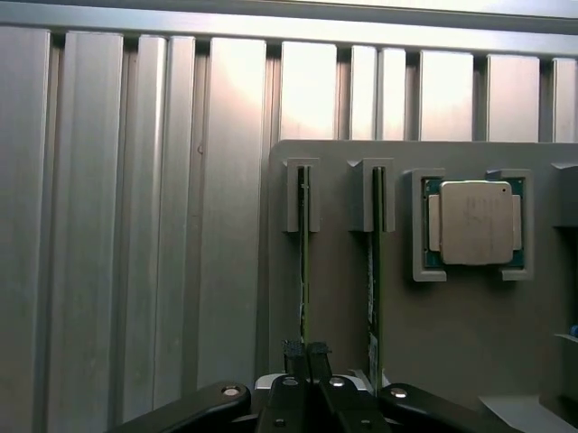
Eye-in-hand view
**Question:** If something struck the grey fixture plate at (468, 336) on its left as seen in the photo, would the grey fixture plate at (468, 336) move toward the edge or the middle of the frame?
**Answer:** the edge

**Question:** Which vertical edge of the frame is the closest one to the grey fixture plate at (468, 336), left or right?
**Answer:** right

